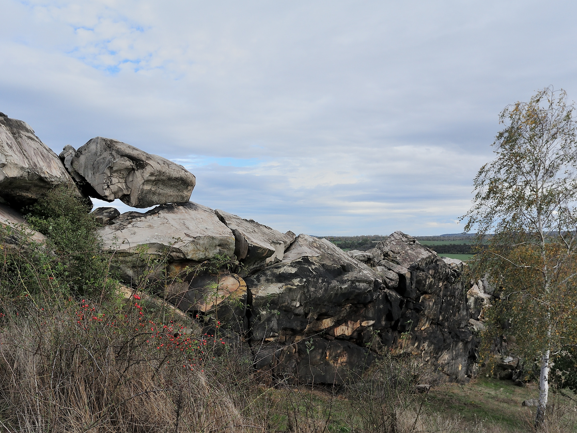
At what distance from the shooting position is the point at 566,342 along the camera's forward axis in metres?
14.3

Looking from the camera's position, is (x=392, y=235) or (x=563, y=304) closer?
(x=563, y=304)

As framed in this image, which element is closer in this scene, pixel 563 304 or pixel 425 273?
pixel 563 304

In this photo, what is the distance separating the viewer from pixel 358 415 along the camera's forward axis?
7352 millimetres

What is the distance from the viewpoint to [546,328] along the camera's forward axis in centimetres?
1424

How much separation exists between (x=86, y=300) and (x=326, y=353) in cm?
883

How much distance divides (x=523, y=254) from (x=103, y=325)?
16.1m

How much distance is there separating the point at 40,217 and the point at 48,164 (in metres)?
1.54

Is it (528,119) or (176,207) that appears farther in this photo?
(528,119)

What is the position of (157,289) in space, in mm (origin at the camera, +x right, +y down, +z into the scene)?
(-3175, 1769, 9344)

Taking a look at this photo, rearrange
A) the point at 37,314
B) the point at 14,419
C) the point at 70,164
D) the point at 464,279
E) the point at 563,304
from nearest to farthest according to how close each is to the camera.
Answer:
the point at 14,419, the point at 37,314, the point at 70,164, the point at 563,304, the point at 464,279

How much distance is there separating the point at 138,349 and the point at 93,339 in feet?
1.65

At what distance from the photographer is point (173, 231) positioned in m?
10.5

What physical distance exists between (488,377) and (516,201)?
509 inches

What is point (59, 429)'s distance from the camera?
3.60 meters

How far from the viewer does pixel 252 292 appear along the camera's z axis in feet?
36.8

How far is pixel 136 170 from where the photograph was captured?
11313 mm

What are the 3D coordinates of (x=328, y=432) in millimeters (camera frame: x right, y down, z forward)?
(555, 3029, 5488)

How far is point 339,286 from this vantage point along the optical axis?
1299 cm

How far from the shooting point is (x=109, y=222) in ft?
35.8

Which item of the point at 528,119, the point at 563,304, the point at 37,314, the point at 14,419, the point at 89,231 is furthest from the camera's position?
the point at 528,119

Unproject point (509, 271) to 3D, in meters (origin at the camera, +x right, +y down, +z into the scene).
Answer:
(8.93, 2.23, 16.08)

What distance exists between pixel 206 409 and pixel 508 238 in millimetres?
15635
